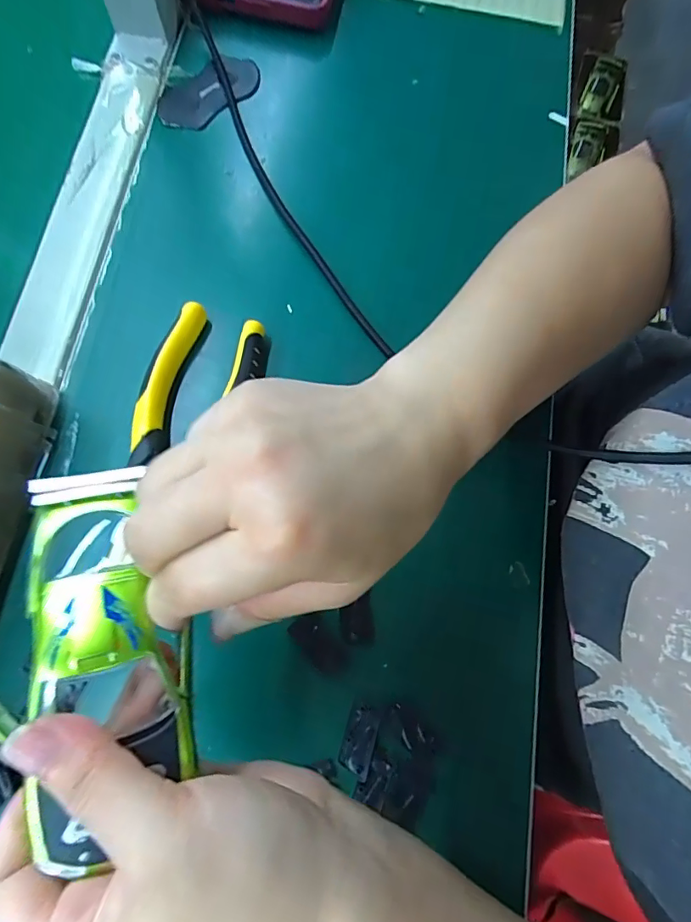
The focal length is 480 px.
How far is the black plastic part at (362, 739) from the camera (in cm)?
24.4
